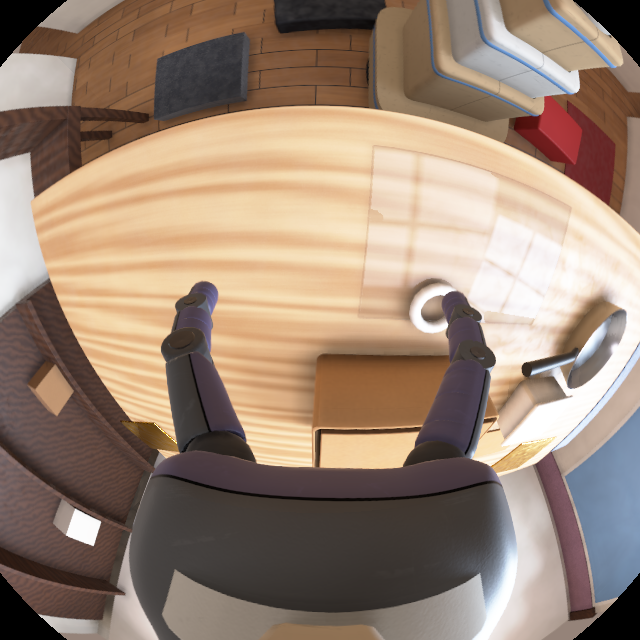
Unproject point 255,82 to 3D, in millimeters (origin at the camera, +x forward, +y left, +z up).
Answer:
(616, 252, 928)

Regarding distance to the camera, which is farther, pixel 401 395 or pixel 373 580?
pixel 401 395

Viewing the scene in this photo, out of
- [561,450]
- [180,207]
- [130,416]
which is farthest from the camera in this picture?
[561,450]

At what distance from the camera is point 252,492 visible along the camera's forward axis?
0.112 ft

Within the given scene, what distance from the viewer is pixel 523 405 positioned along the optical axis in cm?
35.1

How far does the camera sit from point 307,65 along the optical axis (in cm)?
57.6

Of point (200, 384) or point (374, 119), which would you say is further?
point (374, 119)

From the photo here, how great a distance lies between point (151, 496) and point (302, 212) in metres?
0.25

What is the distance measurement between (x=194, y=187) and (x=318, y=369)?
267mm

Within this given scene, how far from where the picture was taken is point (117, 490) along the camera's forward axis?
974 mm

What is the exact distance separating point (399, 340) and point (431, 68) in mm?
619

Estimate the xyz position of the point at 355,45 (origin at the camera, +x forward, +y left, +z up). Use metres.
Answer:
(0.509, -0.137, 1.060)

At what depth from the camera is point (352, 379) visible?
29.7cm

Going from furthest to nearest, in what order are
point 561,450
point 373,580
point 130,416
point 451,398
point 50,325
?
point 561,450 → point 50,325 → point 130,416 → point 451,398 → point 373,580

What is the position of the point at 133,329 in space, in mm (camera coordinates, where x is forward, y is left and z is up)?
(334, 316, -16)

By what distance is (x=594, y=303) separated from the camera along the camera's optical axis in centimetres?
26.4

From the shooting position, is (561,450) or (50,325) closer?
(50,325)

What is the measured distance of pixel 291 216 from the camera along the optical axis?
0.780 ft

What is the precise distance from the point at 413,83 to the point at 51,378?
5.708 ft

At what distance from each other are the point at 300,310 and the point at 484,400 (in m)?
0.25

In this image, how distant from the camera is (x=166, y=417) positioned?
48.7 centimetres

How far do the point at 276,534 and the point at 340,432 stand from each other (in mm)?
239

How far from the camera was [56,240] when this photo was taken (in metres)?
0.23
